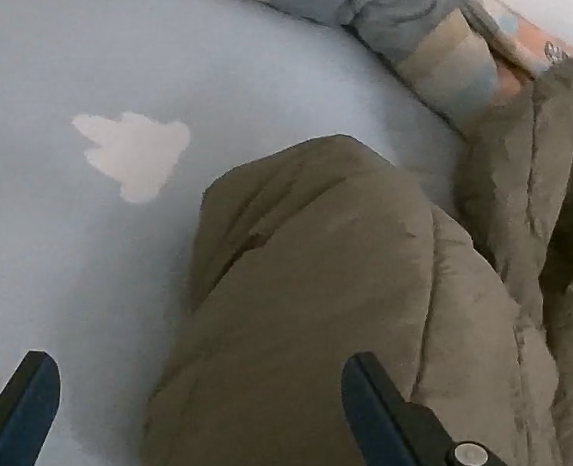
camera depth of the point at (26, 260): 8.4 inches.
line length the point at (566, 85) to the point at (348, 89): 8.6 inches.
the point at (91, 414) observed depth: 7.4 inches.
the point at (365, 372) distance to camera: 3.9 inches.
straight-line distance the point at (91, 414) to the point at (26, 260): 3.4 inches.
closer to viewer the point at (348, 89) vs the point at (561, 46): The point at (348, 89).
the point at (347, 48) z distance from camera: 20.6 inches.
